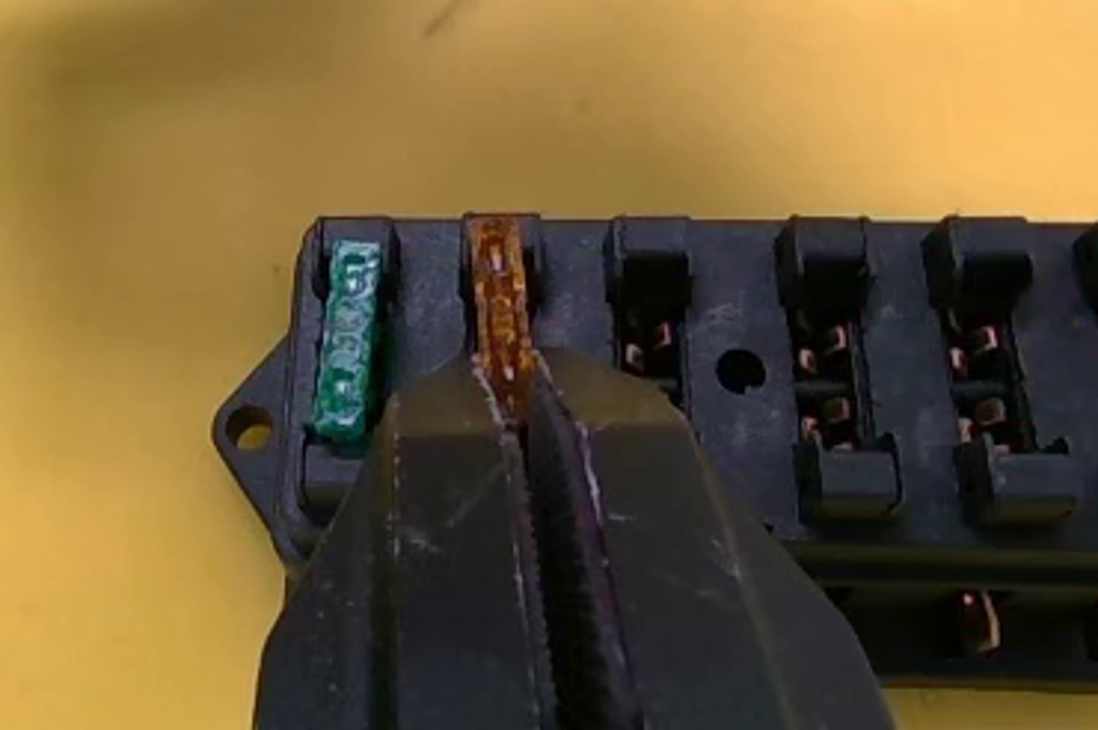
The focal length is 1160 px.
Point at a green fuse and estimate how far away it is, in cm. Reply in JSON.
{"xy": [345, 351], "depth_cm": 11.4}
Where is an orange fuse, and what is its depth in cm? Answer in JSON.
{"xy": [491, 289], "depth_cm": 11.6}
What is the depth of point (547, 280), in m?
0.121
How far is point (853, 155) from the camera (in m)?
0.154
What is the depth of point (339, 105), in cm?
16.4
